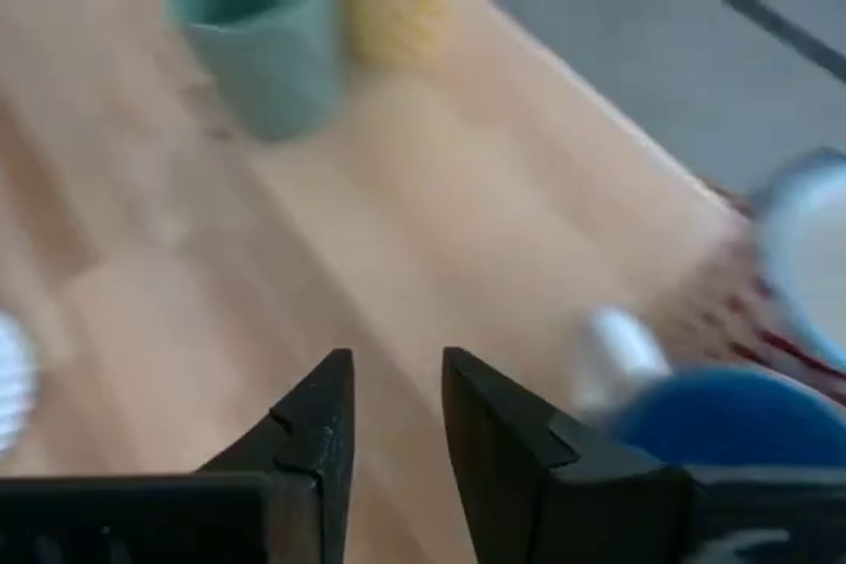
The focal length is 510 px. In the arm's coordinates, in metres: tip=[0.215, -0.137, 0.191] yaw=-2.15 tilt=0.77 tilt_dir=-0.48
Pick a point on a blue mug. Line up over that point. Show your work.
Blue mug: pixel (721, 431)
Where the gripper would land: (407, 452)
Gap right in the image ≈ 0.099 m
Gap up in the image ≈ -0.006 m (measured parallel to the ground, though from here the point appears above the landing spot)
Image right, in the arm's axes = (cos(yaw), sin(yaw)) = (cos(-2.15), sin(-2.15)) = (-0.547, -0.837)
Image up, in the arm's axes = (-sin(yaw), cos(yaw)) = (0.837, -0.547)
Move = gap right × image right + gap up × image up = 0.099 × (-0.547, -0.837) + (-0.006) × (0.837, -0.547) = (-0.059, -0.080) m
Goal = tip + move = (0.215, -0.137) + (-0.059, -0.080) = (0.156, -0.217) m
Length of the move = √((-0.059)² + (-0.080)²) = 0.099 m
Lined up before moving (within 0.02 m)? 0.099 ≥ 0.02, so no
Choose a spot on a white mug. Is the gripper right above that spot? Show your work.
White mug: pixel (807, 249)
Where the gripper would land: (407, 452)
Gap right in the image ≈ 0.133 m
Gap up in the image ≈ 0.050 m
Image right, in the arm's axes = (cos(yaw), sin(yaw)) = (cos(-2.15), sin(-2.15)) = (-0.547, -0.837)
Image up, in the arm's axes = (-sin(yaw), cos(yaw)) = (0.837, -0.547)
Move = gap right × image right + gap up × image up = 0.133 × (-0.547, -0.837) + 0.050 × (0.837, -0.547) = (-0.031, -0.139) m
Goal = tip + move = (0.215, -0.137) + (-0.031, -0.139) = (0.184, -0.276) m
Length of the move = √((-0.031)² + (-0.139)²) = 0.142 m
Lined up (within 0.02 m)? 0.142 ≥ 0.02, so no
